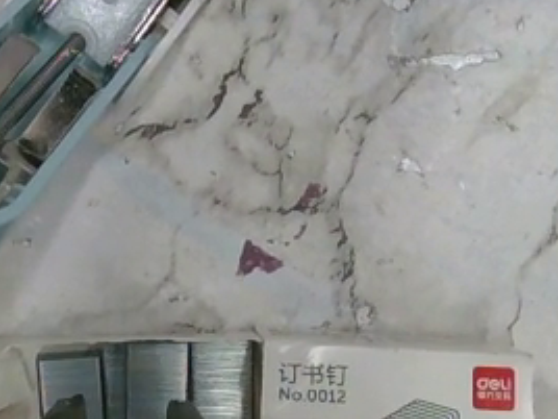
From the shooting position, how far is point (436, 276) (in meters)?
0.18

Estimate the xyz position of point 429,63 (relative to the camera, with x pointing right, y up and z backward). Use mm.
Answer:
(31, 30, -180)

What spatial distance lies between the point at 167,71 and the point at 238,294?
0.05 metres

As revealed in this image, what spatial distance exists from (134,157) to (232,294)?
35mm

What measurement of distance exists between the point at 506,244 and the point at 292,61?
0.06 m

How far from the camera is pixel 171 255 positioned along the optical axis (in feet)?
0.56

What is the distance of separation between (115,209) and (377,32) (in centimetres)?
6.5

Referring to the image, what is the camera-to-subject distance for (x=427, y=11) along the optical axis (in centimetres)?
18.0

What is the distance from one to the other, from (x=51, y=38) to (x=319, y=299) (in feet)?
0.26

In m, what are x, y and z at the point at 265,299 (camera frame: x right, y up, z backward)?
(-0.003, -0.019, -0.175)

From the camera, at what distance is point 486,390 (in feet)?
0.54

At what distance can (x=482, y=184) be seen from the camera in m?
0.18

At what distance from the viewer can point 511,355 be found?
16.7 cm

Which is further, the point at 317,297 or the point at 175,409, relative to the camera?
the point at 317,297

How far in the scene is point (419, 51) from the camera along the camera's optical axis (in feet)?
0.59

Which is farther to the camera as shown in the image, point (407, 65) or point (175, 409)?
point (407, 65)

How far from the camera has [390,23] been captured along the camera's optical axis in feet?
0.58

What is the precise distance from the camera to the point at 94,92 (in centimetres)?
13.4

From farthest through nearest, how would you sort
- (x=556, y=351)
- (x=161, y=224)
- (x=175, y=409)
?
(x=556, y=351) → (x=161, y=224) → (x=175, y=409)

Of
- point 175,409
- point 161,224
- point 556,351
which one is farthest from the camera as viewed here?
point 556,351

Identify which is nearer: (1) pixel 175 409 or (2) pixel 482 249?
(1) pixel 175 409

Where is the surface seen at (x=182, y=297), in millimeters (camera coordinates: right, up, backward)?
(-21, -19, -171)
